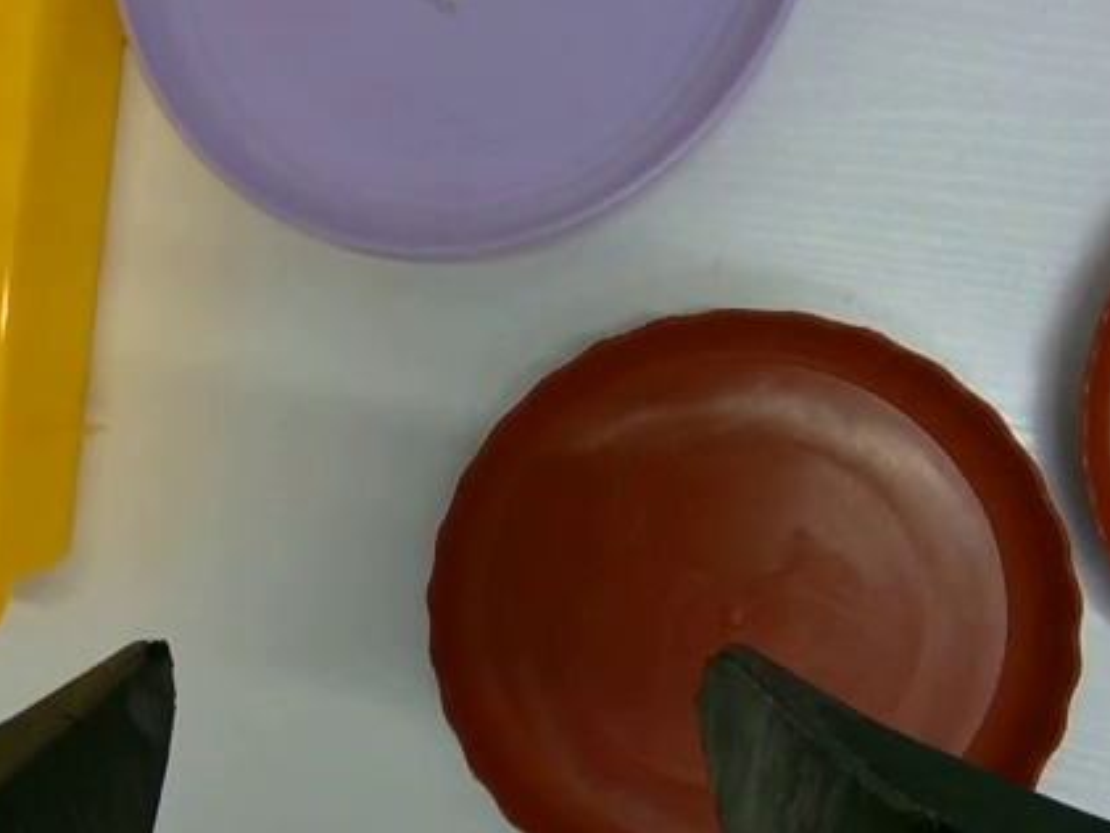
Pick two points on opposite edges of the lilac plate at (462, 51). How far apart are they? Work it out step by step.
Actual span ≈ 18.3 cm
Edges: (141, 63), (760, 63)
Span in pixels = 760 - 141 = 619 px
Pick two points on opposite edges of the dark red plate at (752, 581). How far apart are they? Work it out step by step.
Actual span ≈ 17.6 cm
Edges: (457, 736), (1032, 459)
Span in pixels = √((1032 - 457)² + (736 - 459)²) = 638 px
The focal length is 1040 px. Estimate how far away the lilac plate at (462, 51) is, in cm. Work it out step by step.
Distance from the camera = focal length × actual span / span in pixels = 1040 × 18.3 / 619 = 30.7 cm
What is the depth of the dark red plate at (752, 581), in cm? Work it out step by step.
Distance from the camera = focal length × actual span / span in pixels = 1040 × 17.6 / 638 = 28.7 cm
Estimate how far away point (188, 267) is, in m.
0.330
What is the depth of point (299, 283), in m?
0.322
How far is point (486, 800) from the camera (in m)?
0.325
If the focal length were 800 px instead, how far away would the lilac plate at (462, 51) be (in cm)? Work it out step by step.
Distance from the camera = focal length × actual span / span in pixels = 800 × 18.3 / 619 = 23.7 cm
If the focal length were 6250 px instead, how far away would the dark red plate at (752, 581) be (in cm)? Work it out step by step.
Distance from the camera = focal length × actual span / span in pixels = 6250 × 17.6 / 638 = 172.4 cm
